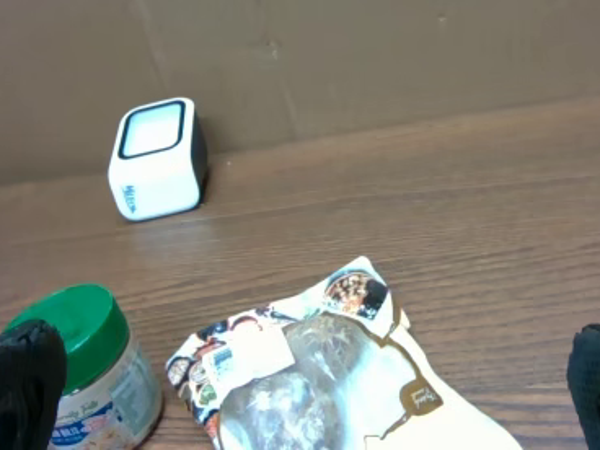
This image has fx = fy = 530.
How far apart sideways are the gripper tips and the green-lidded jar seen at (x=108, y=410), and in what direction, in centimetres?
Around 11.5 centimetres left.
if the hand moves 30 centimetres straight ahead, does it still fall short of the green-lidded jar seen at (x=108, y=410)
No.
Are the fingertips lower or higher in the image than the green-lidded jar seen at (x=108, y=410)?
In the image, the fingertips appear higher than the green-lidded jar seen at (x=108, y=410).
